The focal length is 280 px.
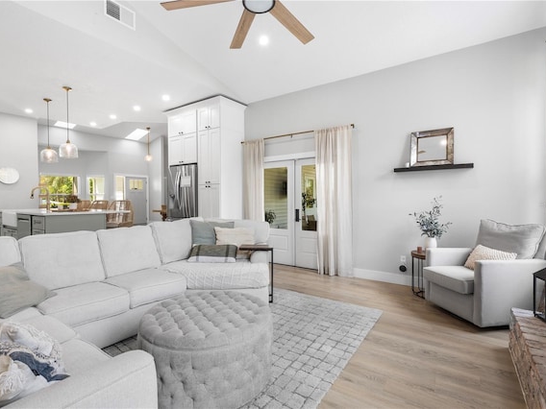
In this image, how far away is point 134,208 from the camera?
29.4 feet

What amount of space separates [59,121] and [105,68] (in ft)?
13.5

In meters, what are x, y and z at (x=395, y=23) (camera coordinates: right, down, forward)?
(1.47, -2.18, 3.39)

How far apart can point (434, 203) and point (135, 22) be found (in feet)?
15.8

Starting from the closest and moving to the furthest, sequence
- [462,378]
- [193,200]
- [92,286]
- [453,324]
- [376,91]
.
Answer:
[462,378]
[92,286]
[453,324]
[376,91]
[193,200]

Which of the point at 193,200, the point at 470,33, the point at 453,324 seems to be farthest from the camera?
the point at 193,200

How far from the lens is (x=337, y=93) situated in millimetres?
4567

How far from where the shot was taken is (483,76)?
353 centimetres

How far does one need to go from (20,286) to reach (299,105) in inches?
176

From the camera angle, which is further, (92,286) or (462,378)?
(92,286)

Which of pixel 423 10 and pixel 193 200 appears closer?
pixel 423 10

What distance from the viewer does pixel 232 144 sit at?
5373 millimetres

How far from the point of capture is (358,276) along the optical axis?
4.40 metres

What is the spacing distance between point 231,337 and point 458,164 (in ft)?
11.5

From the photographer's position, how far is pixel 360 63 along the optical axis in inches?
162

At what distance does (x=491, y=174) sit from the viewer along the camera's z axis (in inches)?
137

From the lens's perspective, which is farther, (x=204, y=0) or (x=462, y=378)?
(x=204, y=0)

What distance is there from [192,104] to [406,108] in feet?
12.6

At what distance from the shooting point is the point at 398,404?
170 cm

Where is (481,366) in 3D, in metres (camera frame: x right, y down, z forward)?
(1.54, 1.20, 2.10)

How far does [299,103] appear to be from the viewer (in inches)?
196

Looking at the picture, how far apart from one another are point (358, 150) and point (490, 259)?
2248 mm

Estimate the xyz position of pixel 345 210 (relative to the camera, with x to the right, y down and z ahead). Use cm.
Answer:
(113, 10, 440)
